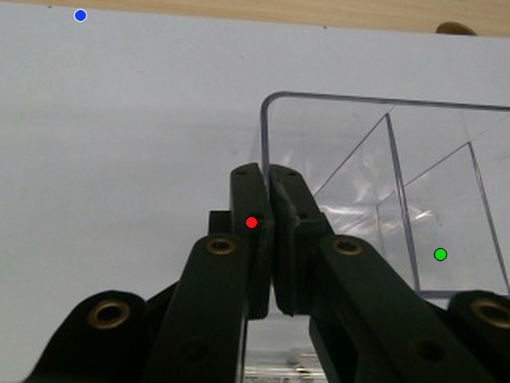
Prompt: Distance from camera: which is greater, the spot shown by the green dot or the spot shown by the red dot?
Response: Between the spot shown by the green dot and the spot shown by the red dot, the greater distance from the camera belongs to the spot shown by the green dot.

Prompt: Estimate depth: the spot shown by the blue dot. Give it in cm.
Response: The estimated depth of the spot shown by the blue dot from the camera is 23.0 cm.

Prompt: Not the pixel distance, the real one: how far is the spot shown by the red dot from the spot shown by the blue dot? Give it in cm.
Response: As the crow flies, the spot shown by the red dot to the spot shown by the blue dot is 22.8 cm.

